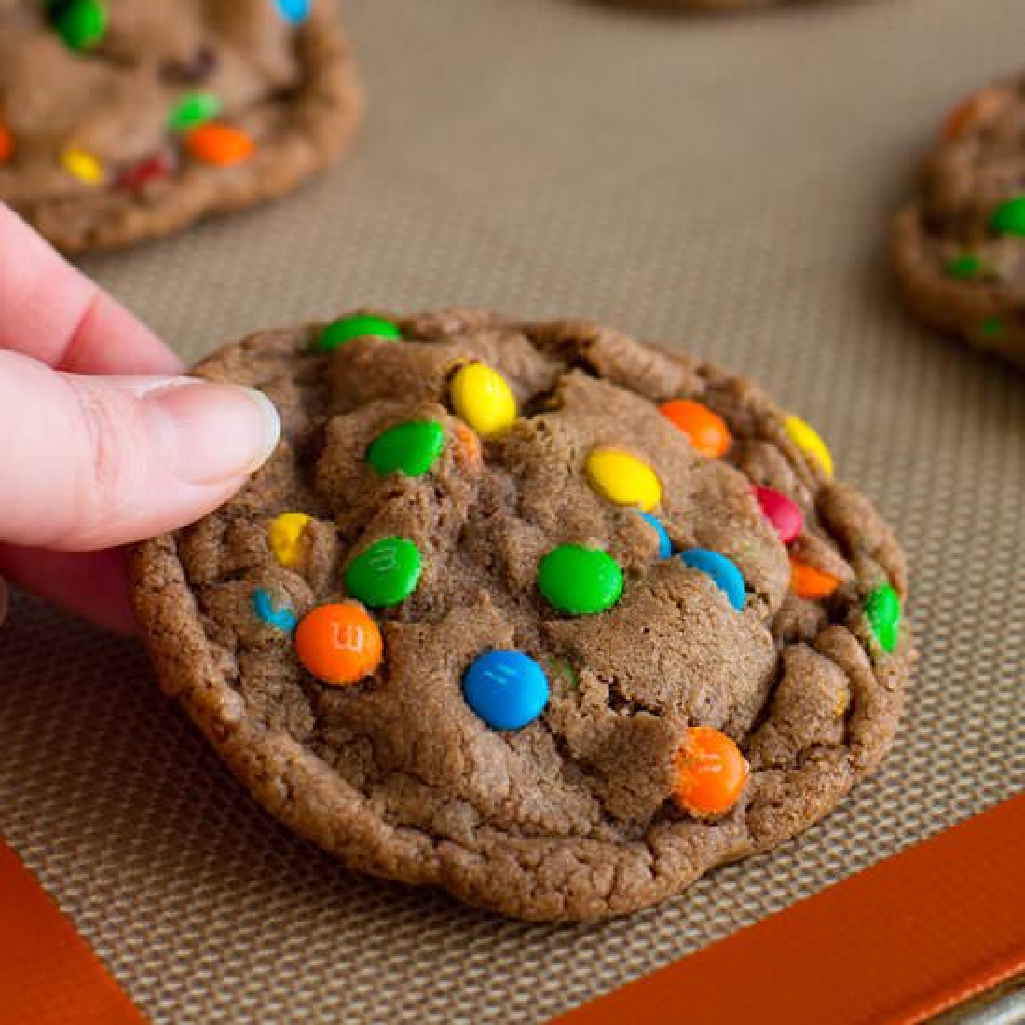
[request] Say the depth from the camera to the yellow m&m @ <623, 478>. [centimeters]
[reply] approximately 27.0 centimeters
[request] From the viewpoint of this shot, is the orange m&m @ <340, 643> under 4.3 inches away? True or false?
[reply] false
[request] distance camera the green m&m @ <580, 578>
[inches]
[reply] approximately 10.2 inches
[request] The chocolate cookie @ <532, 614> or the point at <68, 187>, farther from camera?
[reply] the point at <68, 187>
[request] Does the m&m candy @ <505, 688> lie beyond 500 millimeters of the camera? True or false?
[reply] false
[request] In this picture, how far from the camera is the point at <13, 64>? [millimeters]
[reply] approximately 349 millimeters
